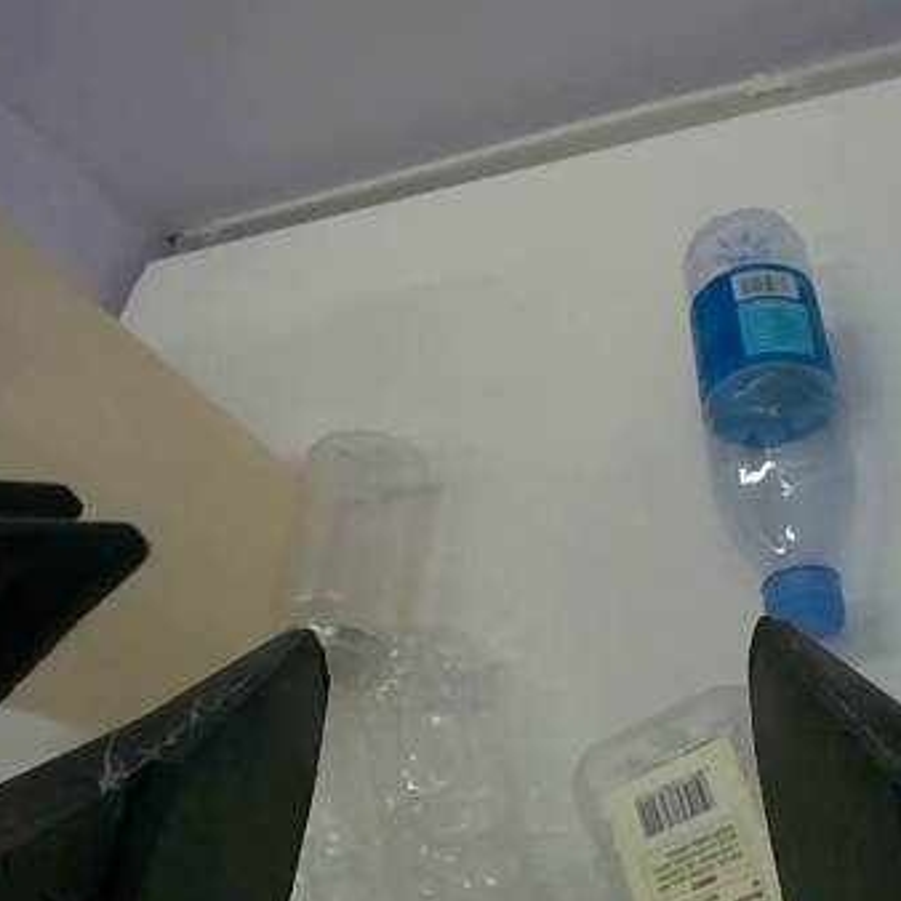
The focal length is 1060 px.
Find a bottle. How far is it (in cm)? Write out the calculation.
Pixel: (761, 342)
Edge pixels: (708, 435), (840, 417)
Span in the image = sqrt((840 - 708)^2 + (435 - 417)^2) = 133 px
Physical span ≈ 6.1 cm
Depth = focal length * physical span / span in the image = 1060 * 6.1 / 133 = 48.6 cm
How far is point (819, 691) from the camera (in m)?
0.112
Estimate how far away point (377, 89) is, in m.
0.776
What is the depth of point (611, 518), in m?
0.544
